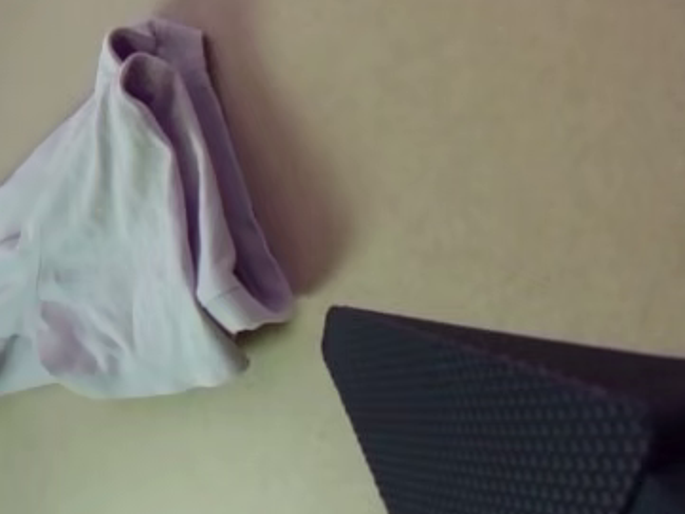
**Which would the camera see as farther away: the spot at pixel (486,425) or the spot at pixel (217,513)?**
spot at pixel (217,513)

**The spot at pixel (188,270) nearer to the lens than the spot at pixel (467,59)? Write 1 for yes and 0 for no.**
0

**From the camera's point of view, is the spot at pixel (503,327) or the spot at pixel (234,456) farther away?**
spot at pixel (234,456)

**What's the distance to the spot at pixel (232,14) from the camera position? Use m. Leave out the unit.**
0.329

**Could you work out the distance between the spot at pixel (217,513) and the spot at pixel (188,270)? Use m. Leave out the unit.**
0.163

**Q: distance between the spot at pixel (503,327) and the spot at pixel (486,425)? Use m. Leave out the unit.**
0.203

